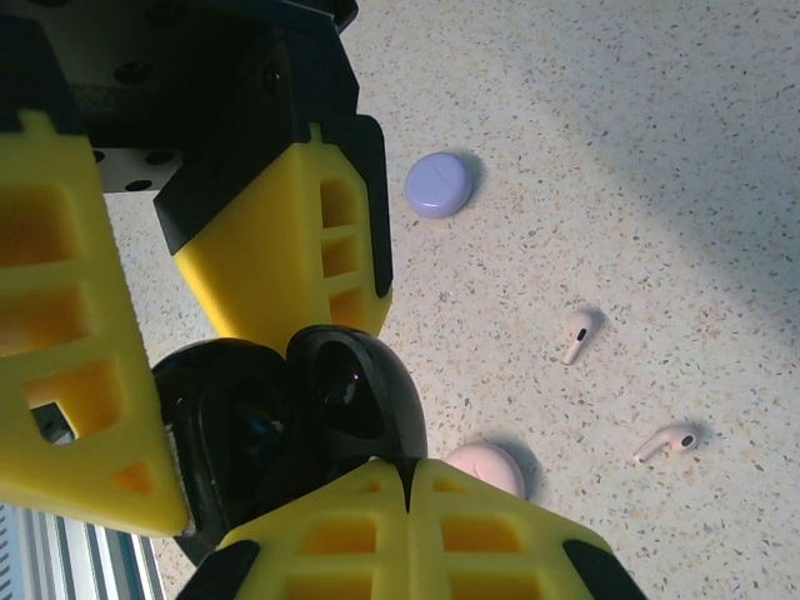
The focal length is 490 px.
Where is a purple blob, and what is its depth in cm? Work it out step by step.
Position in the image: (438, 181)
Endpoints: (414, 209), (462, 161)
Size in pixels = sqrt((462 - 414)^2 + (209 - 161)^2) = 68 px
Real size: about 4.6 cm
Distance from the camera = focal length * real size / size in pixels = 490 * 4.6 / 68 = 33.1 cm
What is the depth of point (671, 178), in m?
0.300
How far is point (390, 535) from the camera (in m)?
0.065
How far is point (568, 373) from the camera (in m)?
0.287
